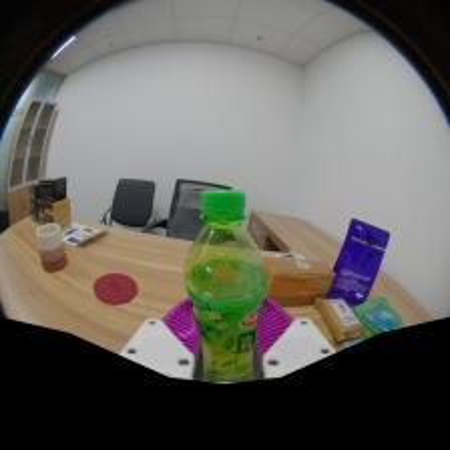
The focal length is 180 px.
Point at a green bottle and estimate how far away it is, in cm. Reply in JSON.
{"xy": [223, 288], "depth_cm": 8.6}
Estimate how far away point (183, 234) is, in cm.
103.1
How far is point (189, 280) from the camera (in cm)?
9.2
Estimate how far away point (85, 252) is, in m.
0.320
